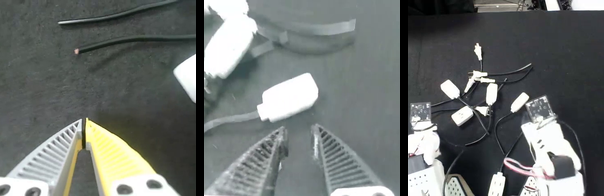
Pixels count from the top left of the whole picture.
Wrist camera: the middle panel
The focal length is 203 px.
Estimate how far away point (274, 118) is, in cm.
18.9
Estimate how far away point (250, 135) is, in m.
0.192
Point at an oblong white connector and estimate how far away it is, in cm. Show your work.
Position in the image: (290, 97)
Endpoints: (257, 111), (317, 86)
Apparent span = √((317 − 257)² + (111 − 86)²) = 65 px
True span ≈ 5.9 cm
Depth = focal length × true span / apparent span = 203 × 5.9 / 65 = 18.4 cm
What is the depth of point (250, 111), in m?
0.200
